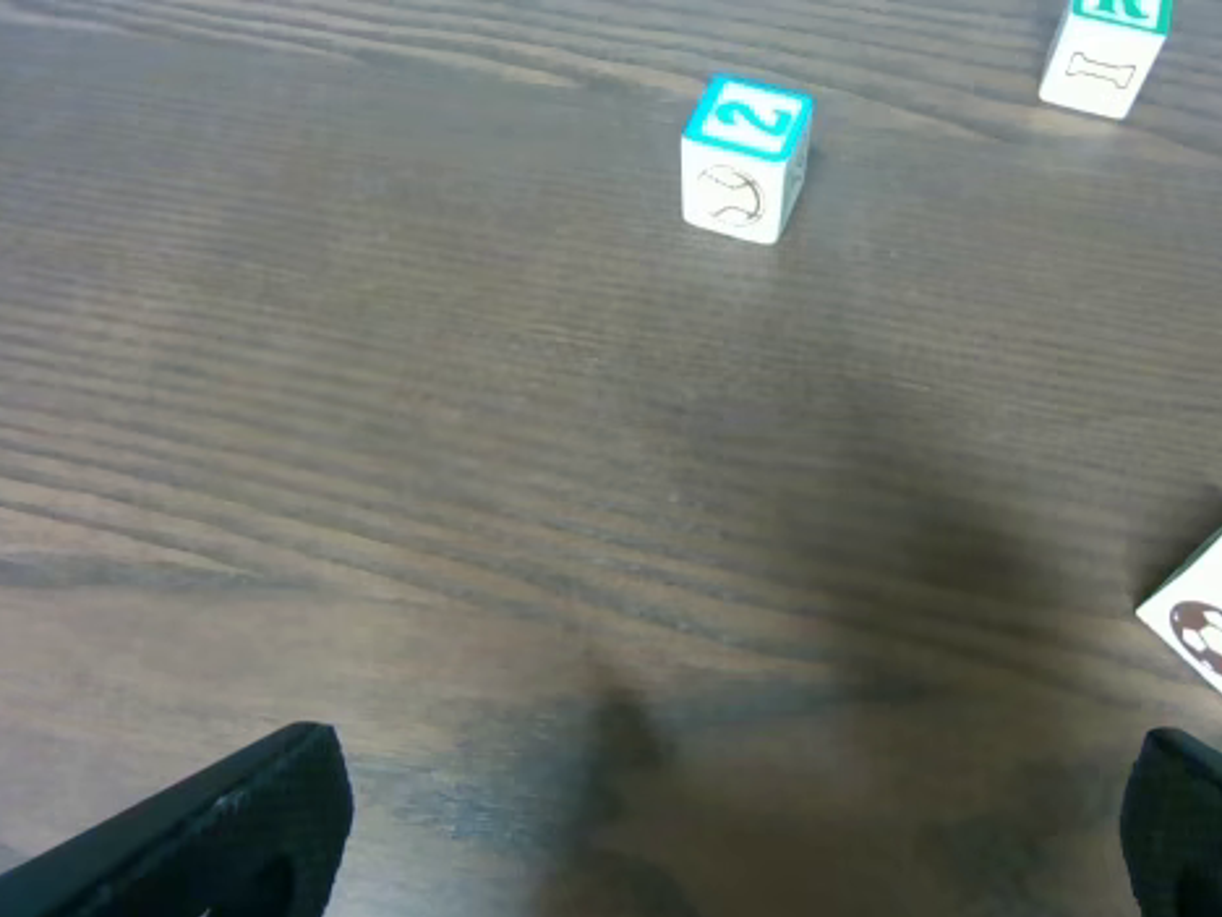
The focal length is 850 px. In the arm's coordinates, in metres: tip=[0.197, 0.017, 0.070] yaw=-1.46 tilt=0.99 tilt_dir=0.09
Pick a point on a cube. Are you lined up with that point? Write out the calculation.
Cube: pixel (750, 126)
Going straight down, the gripper lands at: (710, 855)
Offset right in the image ≈ 0.007 m
Offset up in the image ≈ 0.173 m
Image right, in the arm's axes = (cos(yaw), sin(yaw)) = (cos(-1.46), sin(-1.46)) = (0.111, -0.994)
Image up, in the arm's axes = (-sin(yaw), cos(yaw)) = (0.994, 0.111)
Move = offset right × image right + offset up × image up = 0.007 × (0.111, -0.994) + 0.173 × (0.994, 0.111) = (0.173, 0.012) m
New position = tip + move = (0.197, 0.017) + (0.173, 0.012) = (0.370, 0.029) m
Length of the move = √(0.173² + 0.012²) = 0.173 m
Lined up (within 0.02 m)? 0.173 ≥ 0.02, so no
